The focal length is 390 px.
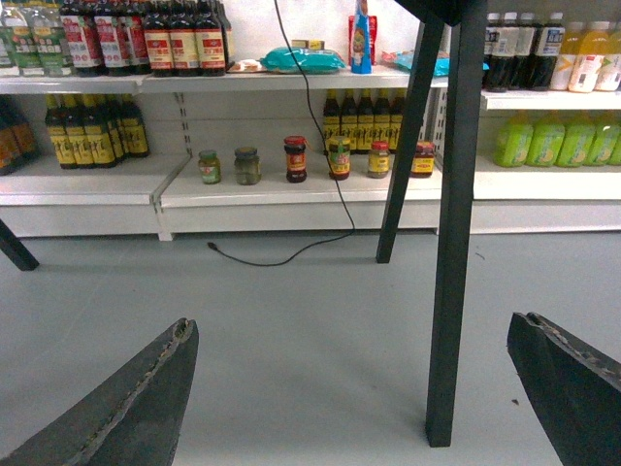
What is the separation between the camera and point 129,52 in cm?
114.7

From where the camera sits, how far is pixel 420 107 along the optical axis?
80.9 centimetres

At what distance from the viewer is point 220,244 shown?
1.26 m

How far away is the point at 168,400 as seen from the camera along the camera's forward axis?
83mm

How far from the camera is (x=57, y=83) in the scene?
1052 millimetres

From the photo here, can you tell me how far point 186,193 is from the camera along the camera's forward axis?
120.3 centimetres

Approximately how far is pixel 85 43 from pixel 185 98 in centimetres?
37.0

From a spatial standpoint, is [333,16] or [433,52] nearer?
[433,52]

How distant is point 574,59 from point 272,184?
99.2cm

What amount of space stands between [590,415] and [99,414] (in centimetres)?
9.1

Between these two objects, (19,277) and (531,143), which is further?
(531,143)

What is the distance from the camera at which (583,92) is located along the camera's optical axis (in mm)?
1167

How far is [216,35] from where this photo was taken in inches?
41.39

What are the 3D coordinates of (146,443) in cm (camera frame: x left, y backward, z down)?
(3.3, -7.5, 4.0)

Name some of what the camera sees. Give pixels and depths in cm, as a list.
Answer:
- upper-shelf bottles (144, 42): 116.4 cm

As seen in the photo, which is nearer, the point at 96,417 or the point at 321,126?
the point at 96,417

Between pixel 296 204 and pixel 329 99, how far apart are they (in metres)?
0.46

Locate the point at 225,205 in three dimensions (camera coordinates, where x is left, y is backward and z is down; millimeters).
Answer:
(284, -1201, -104)
